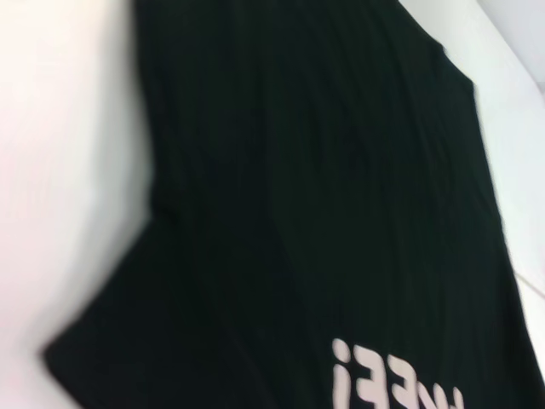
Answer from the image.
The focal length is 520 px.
Operator: What depth would a depth sensor at the camera report for pixel (412, 126)? Measure in cm. Round it. Digits only.
Robot: 54
Operator: the depth at pixel (175, 37)? Measure in cm. Round it. Digits only.
Robot: 32
Operator: Estimate, in the real 3D scene, the distance from pixel (170, 73) to pixel (26, 142). Measure in cm. Round it. Digits only.
Robot: 10
Operator: Pixel (41, 388): more than 31 cm from the lens or not? Yes or no?
Robot: No.
Operator: How far away from the viewer does pixel (170, 73) sit? Measure in cm. Round it. Digits only.
Robot: 30
Operator: What distance is pixel (415, 37) from the camera at? Measure in cm. Round it. Digits only.
Robot: 64
